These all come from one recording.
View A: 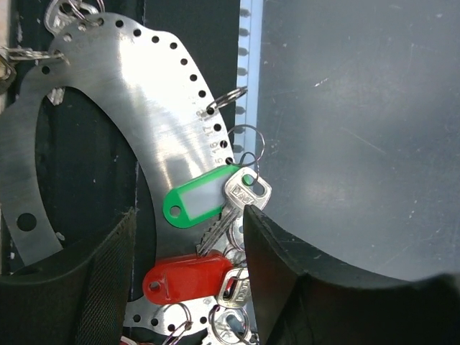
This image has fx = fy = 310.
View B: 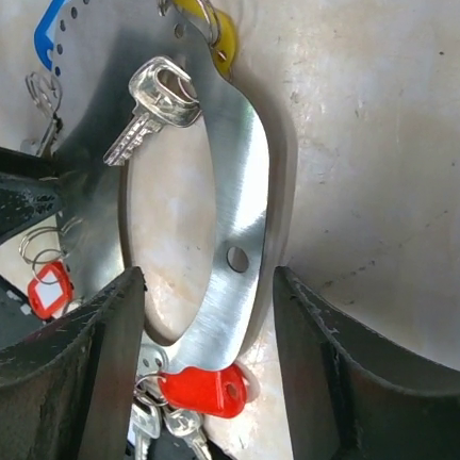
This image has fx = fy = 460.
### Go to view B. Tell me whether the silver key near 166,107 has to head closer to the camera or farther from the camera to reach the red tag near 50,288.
farther

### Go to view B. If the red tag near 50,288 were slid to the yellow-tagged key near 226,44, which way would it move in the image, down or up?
up

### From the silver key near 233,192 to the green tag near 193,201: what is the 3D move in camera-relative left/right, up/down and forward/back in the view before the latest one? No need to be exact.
left: 2 cm, down: 0 cm, back: 0 cm

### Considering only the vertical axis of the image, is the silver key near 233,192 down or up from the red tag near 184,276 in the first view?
up

